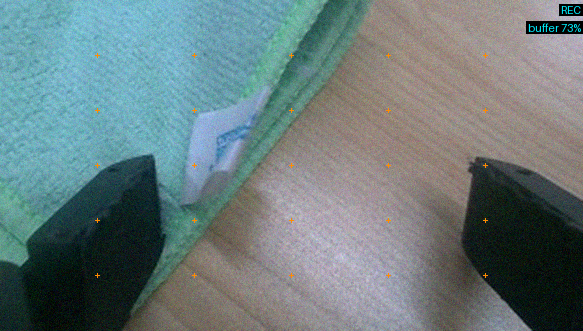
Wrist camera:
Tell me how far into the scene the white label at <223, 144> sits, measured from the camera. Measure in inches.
3 inches.

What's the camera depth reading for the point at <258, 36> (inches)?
Maybe 3 inches.

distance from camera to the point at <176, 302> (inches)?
It's roughly 4 inches from the lens.

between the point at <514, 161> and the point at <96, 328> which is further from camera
The point at <514, 161> is farther.

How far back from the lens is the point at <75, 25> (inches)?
The point at <75, 25> sits about 4 inches away.

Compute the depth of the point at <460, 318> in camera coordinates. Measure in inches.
Looks like 4 inches.

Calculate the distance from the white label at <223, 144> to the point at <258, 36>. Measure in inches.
Best guess: 1 inch.

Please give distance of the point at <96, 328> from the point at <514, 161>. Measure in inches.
Around 4 inches, point to point.

